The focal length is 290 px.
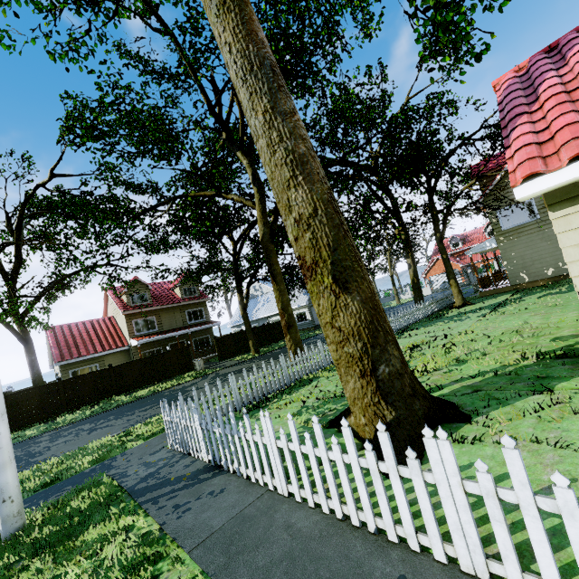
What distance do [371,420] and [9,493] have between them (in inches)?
236

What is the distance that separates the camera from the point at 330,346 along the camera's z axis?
4.74 metres

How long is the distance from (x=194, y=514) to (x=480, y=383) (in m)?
5.33

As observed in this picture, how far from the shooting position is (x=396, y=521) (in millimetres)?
2949

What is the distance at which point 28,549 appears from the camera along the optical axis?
414cm

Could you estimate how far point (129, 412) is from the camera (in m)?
13.3

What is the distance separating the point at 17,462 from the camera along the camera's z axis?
31.9 feet

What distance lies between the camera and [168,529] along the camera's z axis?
12.4 feet

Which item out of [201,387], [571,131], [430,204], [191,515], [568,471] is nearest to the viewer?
[568,471]

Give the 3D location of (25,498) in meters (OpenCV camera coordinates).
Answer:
(-5.79, 4.59, 6.35)

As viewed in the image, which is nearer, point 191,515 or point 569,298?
point 191,515

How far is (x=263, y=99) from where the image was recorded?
5035 mm

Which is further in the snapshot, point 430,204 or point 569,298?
point 430,204

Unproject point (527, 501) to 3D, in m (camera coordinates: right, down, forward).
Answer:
(1.59, 1.41, 1.93)

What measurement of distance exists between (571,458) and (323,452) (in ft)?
8.58

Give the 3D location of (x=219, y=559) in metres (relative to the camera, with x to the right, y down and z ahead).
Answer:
(-0.74, 2.86, 3.07)

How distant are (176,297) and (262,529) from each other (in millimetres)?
28881

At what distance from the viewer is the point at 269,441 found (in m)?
3.97

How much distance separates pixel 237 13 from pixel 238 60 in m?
0.90

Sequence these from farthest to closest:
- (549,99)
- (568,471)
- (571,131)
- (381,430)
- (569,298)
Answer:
(569,298) → (549,99) → (571,131) → (568,471) → (381,430)

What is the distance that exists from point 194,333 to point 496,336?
2667 centimetres

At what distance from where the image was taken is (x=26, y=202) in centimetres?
1836

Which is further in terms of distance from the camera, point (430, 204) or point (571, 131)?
point (430, 204)
